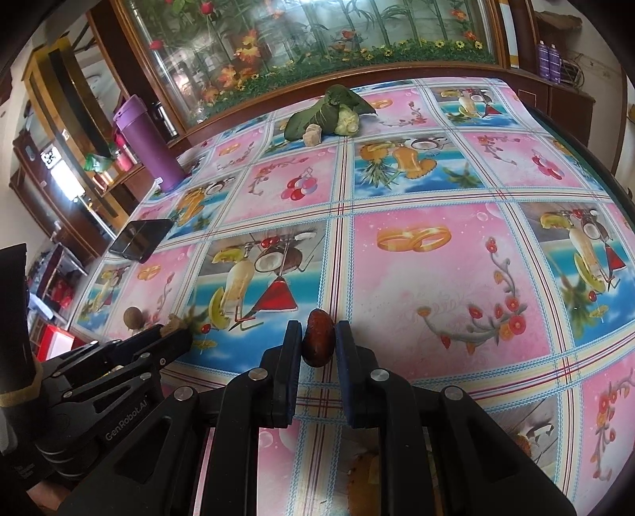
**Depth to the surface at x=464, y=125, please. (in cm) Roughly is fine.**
25

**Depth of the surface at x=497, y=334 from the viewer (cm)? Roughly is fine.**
10

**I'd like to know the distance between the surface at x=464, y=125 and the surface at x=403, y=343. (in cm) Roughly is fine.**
30

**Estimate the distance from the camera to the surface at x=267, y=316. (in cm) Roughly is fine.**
16

